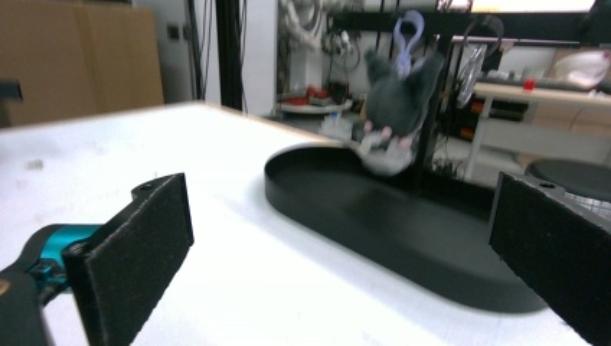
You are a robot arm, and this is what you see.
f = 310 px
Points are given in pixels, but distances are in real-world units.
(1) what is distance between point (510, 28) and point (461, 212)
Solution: About 177 mm
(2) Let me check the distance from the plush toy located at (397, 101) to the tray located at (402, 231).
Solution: About 123 mm
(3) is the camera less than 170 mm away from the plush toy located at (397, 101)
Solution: Nope
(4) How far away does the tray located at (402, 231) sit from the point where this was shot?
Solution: About 295 mm
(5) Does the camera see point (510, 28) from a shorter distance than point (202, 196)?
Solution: Yep
